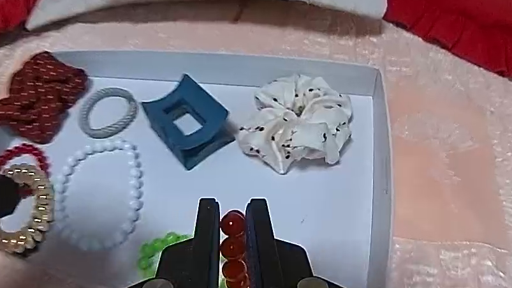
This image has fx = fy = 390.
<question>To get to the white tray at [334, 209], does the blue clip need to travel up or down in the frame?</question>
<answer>Down</answer>
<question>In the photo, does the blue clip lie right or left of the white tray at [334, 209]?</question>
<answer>Left</answer>
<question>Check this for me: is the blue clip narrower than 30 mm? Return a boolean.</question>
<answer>False</answer>
